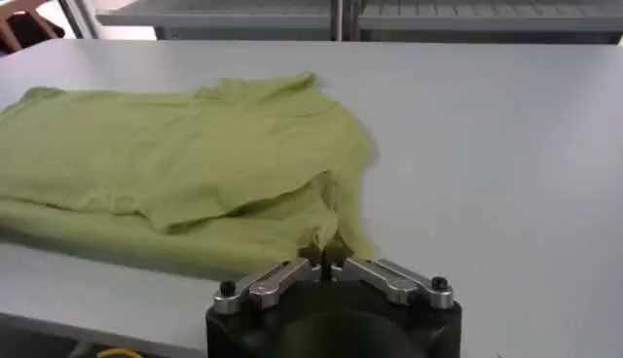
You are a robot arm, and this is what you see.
- Is the spot at pixel [537, 239] more distant from the camera than 100mm? Answer yes or no.
- yes
- At what distance from the camera does the spot at pixel [557, 232] appear? Use millimetres.
- 242mm
- Give the 3D distance separating the spot at pixel [537, 239] and the spot at pixel [515, 251]. Use millimetres.
- 24mm
- What's the range from the camera to the spot at pixel [515, 251]? Use millimetres.
- 230mm
